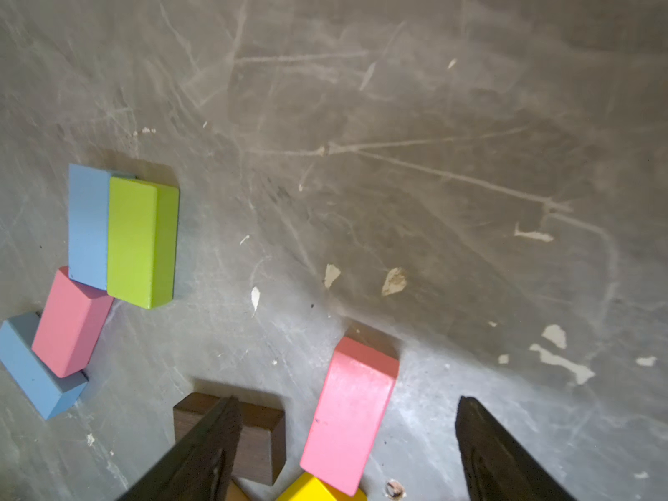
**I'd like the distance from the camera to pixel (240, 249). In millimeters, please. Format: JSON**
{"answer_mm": 145}

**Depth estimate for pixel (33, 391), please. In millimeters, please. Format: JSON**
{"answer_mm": 187}

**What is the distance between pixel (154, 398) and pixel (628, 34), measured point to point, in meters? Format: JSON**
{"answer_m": 0.273}

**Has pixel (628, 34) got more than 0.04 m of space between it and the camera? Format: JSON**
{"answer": true}

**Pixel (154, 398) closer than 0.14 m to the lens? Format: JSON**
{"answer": false}

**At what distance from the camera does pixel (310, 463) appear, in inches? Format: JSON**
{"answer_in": 5.1}

